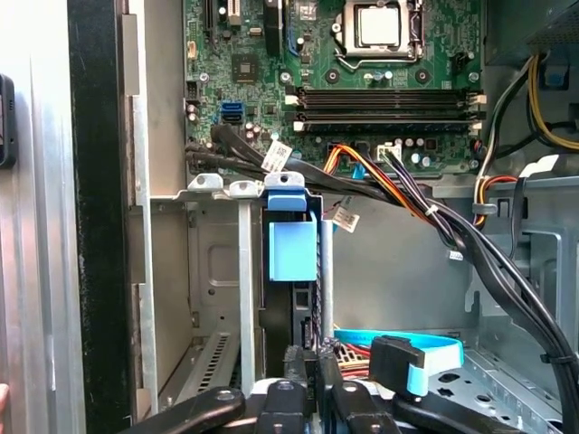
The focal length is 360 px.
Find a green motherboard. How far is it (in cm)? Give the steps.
Location: (232, 67)
Edge pixels: (188, 87), (480, 87)
Apparent size = 480 − 188 = 292 px
Real size ≈ 24.1 cm
Depth = focal length × real size ÷ apparent size = 360 × 24.1 ÷ 292 = 29.7 cm
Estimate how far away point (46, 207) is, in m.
0.307
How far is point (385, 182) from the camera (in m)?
0.246
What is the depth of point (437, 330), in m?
0.326
